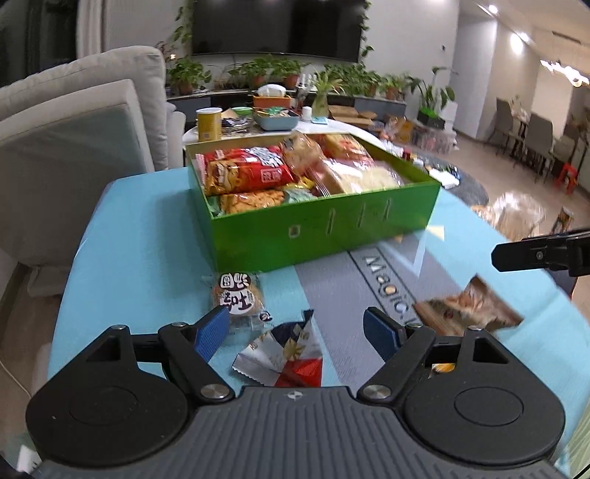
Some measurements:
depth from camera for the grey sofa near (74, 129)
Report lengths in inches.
Approximately 11.4 inches
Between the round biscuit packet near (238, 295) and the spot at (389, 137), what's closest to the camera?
The round biscuit packet near (238, 295)
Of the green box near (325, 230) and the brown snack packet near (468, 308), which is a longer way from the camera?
The green box
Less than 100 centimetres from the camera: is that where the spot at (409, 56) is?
Nope
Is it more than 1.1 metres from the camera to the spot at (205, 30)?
Yep
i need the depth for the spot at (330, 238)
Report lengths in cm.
Approximately 26.8 centimetres
